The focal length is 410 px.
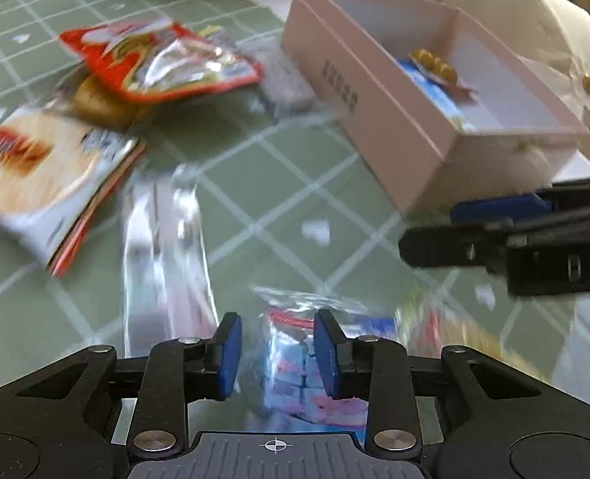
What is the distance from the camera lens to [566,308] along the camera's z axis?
9.39 inches

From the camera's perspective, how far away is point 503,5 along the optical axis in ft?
1.696

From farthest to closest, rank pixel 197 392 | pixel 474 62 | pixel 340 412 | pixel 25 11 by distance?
1. pixel 474 62
2. pixel 25 11
3. pixel 340 412
4. pixel 197 392

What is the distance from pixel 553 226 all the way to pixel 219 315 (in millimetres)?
139

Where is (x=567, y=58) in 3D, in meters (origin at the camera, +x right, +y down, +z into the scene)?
(0.414, -0.264, 0.465)

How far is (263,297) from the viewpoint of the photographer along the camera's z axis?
187 millimetres

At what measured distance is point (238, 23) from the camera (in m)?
0.333

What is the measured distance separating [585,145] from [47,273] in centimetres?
64.5

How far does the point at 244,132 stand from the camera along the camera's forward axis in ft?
0.816

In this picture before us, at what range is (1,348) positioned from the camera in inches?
5.36

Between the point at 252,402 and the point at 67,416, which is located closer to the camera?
the point at 67,416

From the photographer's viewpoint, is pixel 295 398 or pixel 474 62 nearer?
pixel 295 398

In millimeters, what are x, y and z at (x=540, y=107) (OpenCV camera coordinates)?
(228, -118, 311)

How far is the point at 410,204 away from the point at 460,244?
0.094 meters

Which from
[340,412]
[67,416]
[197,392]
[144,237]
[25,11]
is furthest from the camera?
[25,11]

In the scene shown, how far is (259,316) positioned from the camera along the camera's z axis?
18.1 centimetres

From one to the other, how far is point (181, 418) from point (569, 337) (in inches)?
10.33

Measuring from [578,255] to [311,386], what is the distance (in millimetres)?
108

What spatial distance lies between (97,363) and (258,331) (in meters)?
0.100

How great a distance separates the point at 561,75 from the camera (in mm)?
458

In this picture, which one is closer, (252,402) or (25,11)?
(252,402)

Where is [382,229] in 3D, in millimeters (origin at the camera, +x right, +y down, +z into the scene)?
(51, -5, 231)

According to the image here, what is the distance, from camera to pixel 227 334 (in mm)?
112
